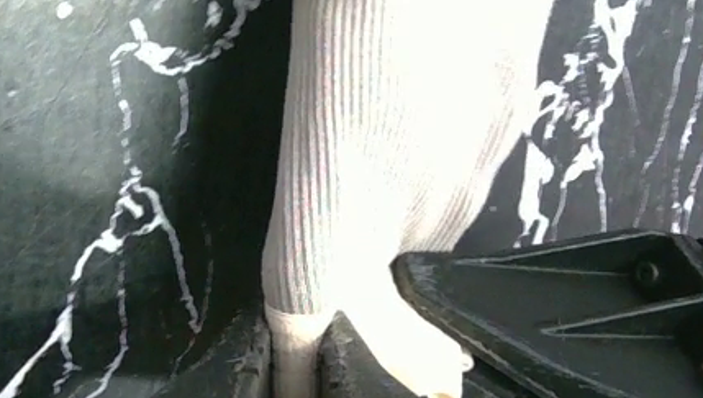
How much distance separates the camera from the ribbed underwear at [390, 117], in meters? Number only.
0.145
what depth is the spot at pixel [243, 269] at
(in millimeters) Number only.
166
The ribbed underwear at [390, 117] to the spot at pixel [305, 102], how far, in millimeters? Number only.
18
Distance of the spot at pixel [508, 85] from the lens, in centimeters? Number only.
18.7
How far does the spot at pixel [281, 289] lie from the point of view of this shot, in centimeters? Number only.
13.5
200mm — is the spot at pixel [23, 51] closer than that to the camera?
Yes
